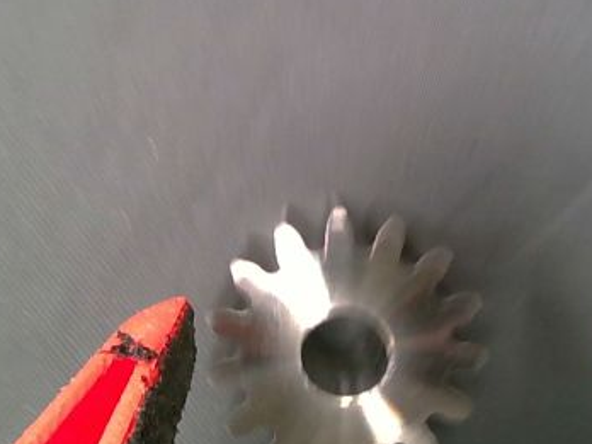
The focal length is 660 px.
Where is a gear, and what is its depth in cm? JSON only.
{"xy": [344, 361], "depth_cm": 13.7}
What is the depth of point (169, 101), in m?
0.143
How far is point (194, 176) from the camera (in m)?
0.143
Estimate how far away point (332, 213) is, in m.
0.139
